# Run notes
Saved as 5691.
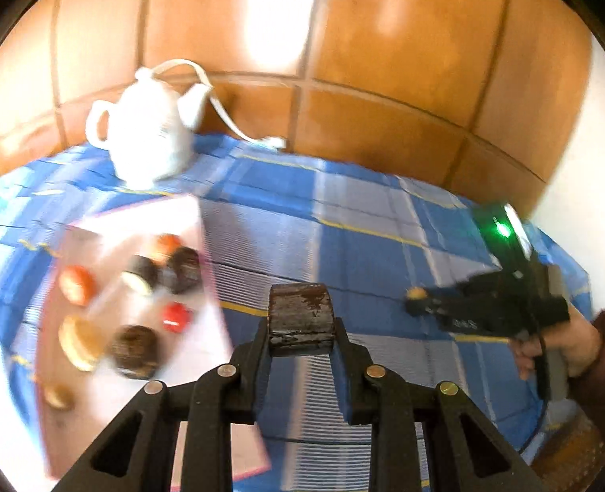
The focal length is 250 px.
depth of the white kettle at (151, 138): 29.3 cm.
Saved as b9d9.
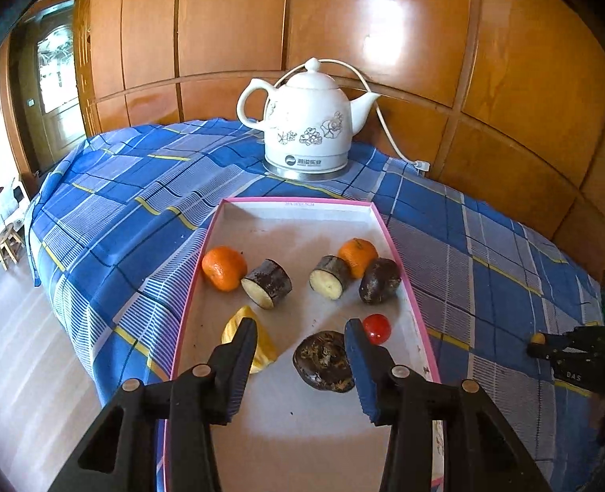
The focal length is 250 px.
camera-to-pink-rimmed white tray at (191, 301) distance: 18.0 cm.
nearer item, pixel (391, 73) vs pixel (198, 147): Pixel (391, 73).
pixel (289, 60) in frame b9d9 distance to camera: 44.3 cm.
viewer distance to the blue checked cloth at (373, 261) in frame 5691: 29.9 cm.
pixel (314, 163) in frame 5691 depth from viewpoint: 46.7 cm.
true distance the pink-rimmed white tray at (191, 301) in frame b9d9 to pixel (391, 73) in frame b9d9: 51.9 cm.
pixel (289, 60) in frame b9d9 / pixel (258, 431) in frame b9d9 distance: 63.7 cm.
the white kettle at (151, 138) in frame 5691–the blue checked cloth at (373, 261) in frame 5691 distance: 36.8 cm.
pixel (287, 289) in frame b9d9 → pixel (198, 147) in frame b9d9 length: 45.0 cm.
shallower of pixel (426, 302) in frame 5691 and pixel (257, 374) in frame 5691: Pixel (257, 374) in frame 5691.
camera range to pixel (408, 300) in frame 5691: 25.2 cm.
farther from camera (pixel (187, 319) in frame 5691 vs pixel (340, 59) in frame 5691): Pixel (340, 59) in frame 5691.
